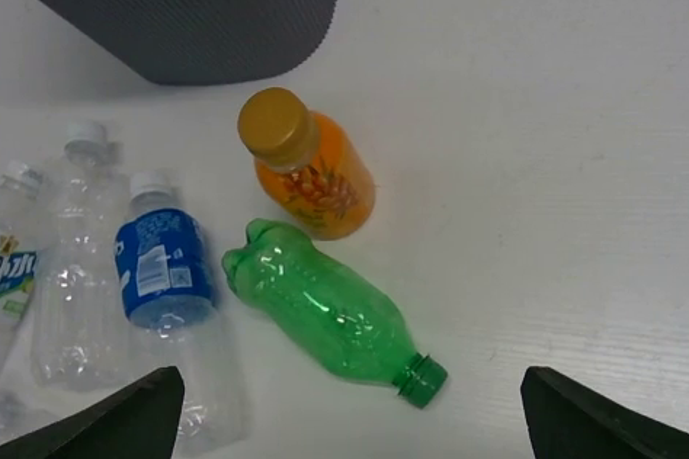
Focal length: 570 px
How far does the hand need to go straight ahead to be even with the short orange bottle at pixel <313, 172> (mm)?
175 mm forward.
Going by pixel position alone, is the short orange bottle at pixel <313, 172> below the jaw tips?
No.
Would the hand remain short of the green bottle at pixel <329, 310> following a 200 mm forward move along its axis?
no
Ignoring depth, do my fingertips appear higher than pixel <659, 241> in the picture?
No.
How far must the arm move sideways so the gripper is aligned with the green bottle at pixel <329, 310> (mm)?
Something like 14 mm left.
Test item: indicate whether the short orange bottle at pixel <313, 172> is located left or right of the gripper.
Going by the photo, left.
